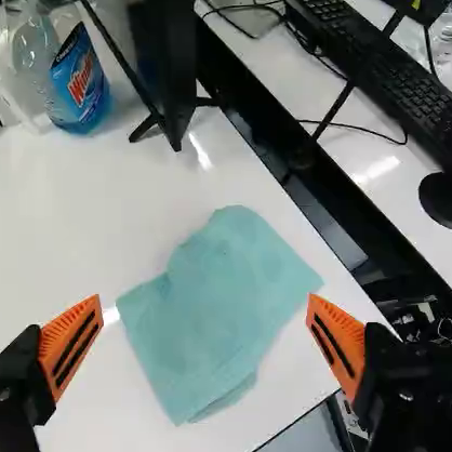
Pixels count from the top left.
Q: Hey, how wide's the towel at x=205, y=320?
A: 158 mm
Q: What's the real length of the towel at x=205, y=320, longest dimension?
A: 228 mm
